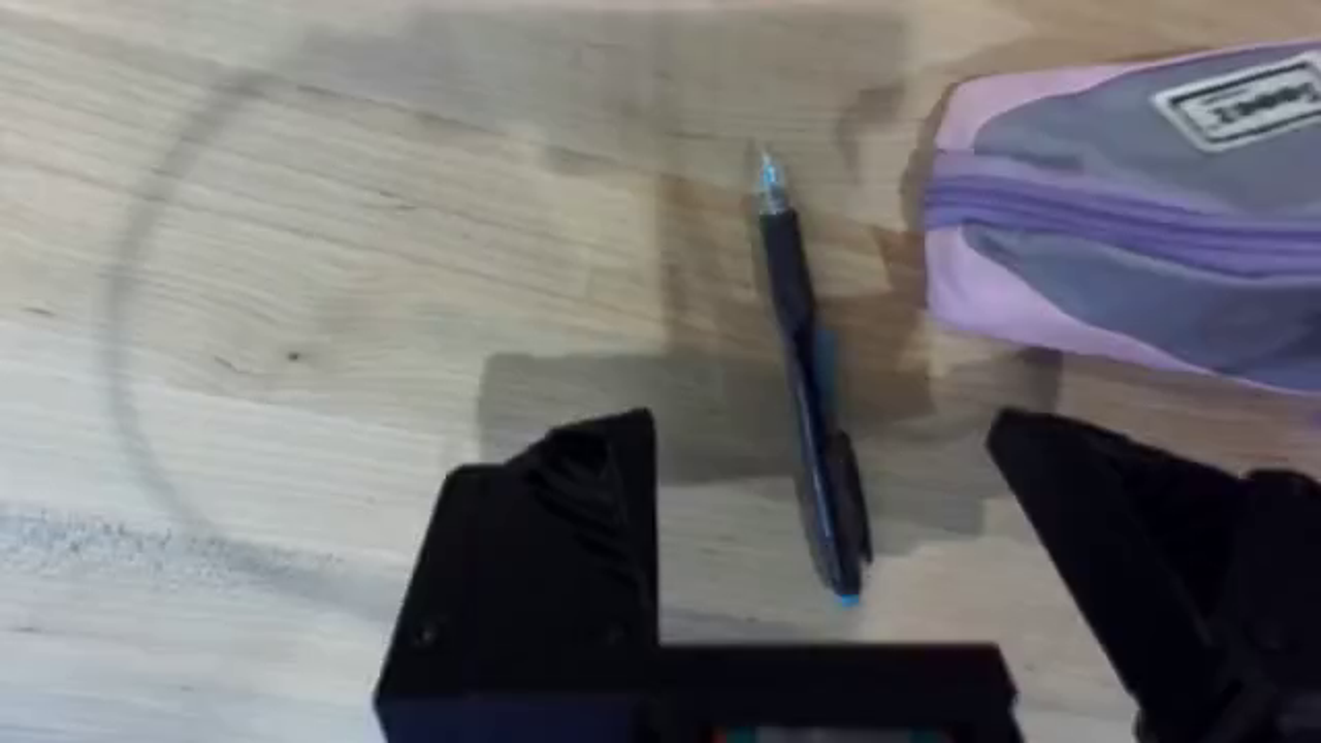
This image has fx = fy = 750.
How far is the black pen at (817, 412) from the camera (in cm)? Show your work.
Real size ≈ 14.5 cm
Opposite edges: (777, 164), (848, 604)
Apparent size = √((848 - 777)² + (604 - 164)²) = 446 px
Depth = focal length · real size / apparent size = 750 · 14.5 / 446 = 24.4 cm
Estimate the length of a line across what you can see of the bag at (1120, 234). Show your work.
Real size ≈ 7.5 cm
Opposite edges: (1120, 65), (1120, 358)
Apparent size = 358 - 65 = 293 px
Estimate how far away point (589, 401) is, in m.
0.232
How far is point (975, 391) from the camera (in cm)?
24.2
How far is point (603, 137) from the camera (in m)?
0.212
